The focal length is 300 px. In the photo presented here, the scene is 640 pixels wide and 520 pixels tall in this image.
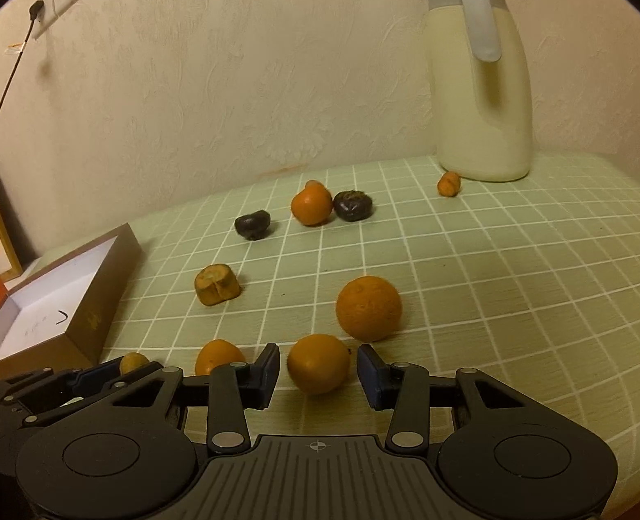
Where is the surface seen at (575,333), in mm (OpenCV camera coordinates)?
(162, 43, 140)

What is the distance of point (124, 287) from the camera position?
0.977 feet

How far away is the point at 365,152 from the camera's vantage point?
43.9 centimetres

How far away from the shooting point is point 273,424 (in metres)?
0.146

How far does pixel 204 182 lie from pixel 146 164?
0.383 ft

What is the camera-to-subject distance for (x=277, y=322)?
0.691ft

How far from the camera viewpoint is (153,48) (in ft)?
1.116

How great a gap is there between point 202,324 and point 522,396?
217 millimetres

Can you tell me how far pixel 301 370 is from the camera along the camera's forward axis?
5.43 inches

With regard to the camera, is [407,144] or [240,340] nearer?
[240,340]

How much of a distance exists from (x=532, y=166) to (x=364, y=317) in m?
0.356

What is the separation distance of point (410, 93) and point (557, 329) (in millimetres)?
364

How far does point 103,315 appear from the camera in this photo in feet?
0.791

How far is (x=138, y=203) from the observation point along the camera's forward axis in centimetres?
49.9

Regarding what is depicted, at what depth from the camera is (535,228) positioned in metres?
0.230

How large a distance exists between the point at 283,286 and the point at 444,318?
0.124 meters

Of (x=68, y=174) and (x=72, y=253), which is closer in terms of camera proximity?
(x=72, y=253)

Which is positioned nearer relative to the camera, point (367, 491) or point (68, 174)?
point (367, 491)

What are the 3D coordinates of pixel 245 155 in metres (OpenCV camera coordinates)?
(-0.115, -0.163, 0.450)

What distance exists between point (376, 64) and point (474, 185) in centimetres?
21.5

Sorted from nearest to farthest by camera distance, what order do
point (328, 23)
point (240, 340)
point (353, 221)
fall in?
1. point (240, 340)
2. point (353, 221)
3. point (328, 23)

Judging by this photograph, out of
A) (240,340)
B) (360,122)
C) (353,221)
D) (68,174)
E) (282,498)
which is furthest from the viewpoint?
(68,174)

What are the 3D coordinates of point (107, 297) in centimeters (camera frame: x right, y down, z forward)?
(-21.6, 3.5, 25.7)
